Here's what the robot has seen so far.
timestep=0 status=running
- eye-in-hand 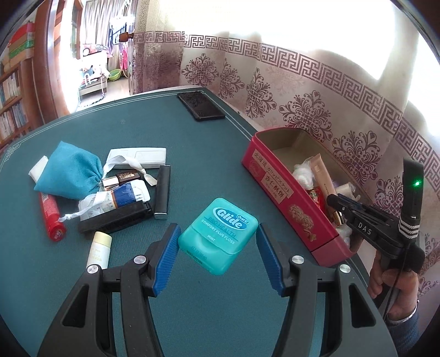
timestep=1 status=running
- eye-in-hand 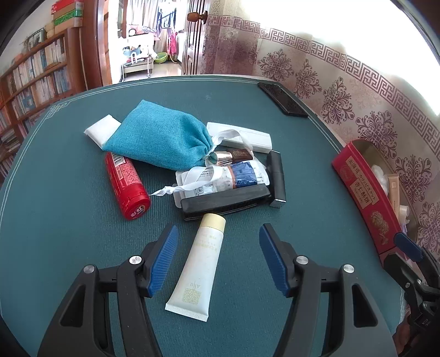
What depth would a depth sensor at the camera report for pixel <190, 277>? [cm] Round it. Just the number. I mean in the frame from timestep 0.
17
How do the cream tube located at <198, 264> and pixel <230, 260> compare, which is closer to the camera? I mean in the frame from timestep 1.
cream tube located at <198, 264>
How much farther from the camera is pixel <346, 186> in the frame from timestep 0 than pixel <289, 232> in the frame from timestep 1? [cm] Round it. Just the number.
4
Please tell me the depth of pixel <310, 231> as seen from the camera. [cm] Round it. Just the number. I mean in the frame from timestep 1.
18
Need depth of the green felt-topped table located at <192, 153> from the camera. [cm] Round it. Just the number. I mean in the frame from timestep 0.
29
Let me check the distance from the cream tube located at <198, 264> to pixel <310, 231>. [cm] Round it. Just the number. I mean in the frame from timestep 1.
14
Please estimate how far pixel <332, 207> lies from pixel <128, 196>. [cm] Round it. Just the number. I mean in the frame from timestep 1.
26
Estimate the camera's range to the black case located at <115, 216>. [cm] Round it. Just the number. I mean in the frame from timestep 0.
17
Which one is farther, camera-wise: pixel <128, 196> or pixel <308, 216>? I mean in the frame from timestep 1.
pixel <308, 216>
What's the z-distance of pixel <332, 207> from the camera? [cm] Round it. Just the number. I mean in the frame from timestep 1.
21
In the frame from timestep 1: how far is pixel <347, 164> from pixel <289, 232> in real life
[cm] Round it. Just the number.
17
